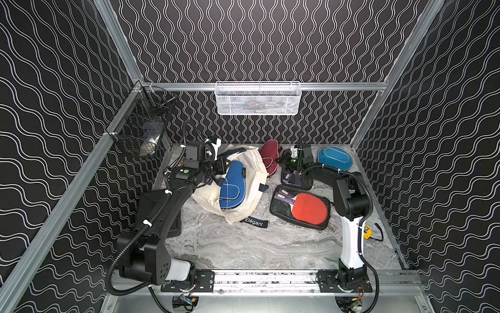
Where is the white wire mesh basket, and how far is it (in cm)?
(257, 98), 129.8 cm
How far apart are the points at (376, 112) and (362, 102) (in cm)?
10.1
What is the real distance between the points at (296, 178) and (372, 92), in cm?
58.5
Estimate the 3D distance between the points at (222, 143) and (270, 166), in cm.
33.5
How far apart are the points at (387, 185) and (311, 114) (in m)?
0.53
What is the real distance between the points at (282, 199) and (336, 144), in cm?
59.8
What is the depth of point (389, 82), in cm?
91.6
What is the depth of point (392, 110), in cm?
94.0
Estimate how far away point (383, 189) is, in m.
0.98
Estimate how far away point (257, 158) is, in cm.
90.6
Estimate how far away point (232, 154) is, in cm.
81.7
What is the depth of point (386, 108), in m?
0.98
